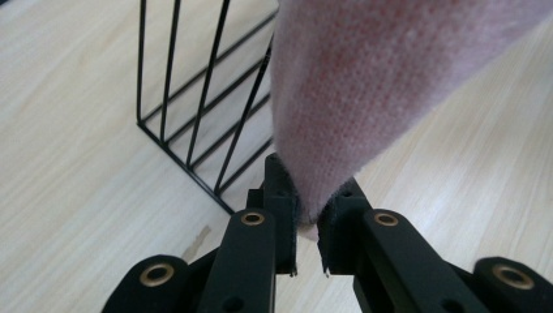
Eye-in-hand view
1. Tell me how far into the scene the surface at (43, 88) sits, measured from the camera.
[A] 15 inches [B] 21 inches [C] 10 inches [D] 30 inches
[C] 10 inches
2. Is the surface at (253, 175) nearer to the camera than the surface at (355, 55), or the other way round?
[A] the surface at (355, 55) [B] the surface at (253, 175)
[A] the surface at (355, 55)
3. is the surface at (489, 138) closer than 6.3 inches to the camera
[A] Yes [B] No
[B] No
4. Guess how far the surface at (277, 295) is from the lens.
[A] 8 inches [B] 5 inches
[A] 8 inches
5. Tell me how far into the scene the surface at (188, 141) sits, measured from the camera.
[A] 10 inches [B] 5 inches [C] 2 inches
[A] 10 inches
6. Between the surface at (65, 50) and the surface at (277, 295), how far is it?
[A] 6 inches [B] 12 inches
[B] 12 inches
7. What depth does the camera see the surface at (65, 50) at?
[A] 21 inches [B] 11 inches
[B] 11 inches
